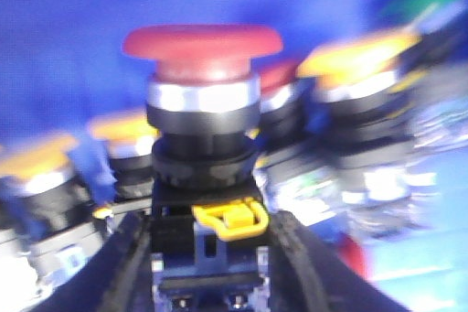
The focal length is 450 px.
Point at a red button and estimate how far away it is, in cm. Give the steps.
Position in the image: (195, 54)
Edge pixels: (128, 54), (269, 54)
Span in pixels = 269 - 128 = 141 px
Real span ≈ 3.4 cm
Depth = focal length * real span / span in pixels = 450 * 3.4 / 141 = 10.9 cm
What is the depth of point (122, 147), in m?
0.21
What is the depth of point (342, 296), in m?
0.07
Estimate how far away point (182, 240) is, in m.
0.10
